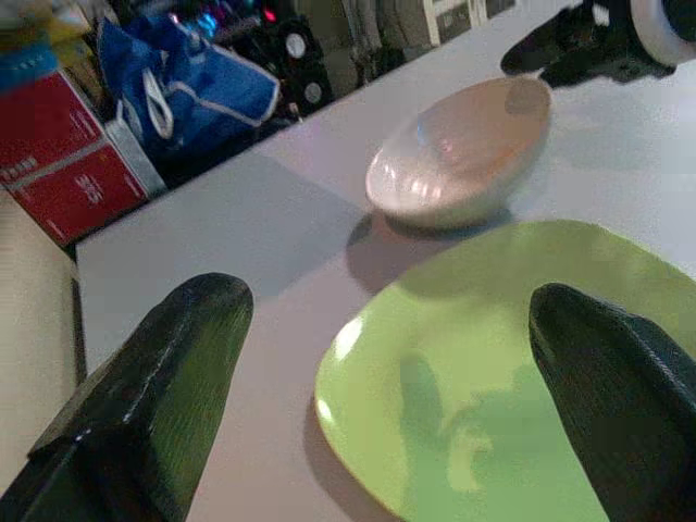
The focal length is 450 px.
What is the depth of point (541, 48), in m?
0.33
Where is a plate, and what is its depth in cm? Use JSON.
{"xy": [433, 402], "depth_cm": 24.9}
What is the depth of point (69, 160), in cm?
65.7
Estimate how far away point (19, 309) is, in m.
0.42
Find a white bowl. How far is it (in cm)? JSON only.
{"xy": [446, 171], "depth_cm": 42.5}
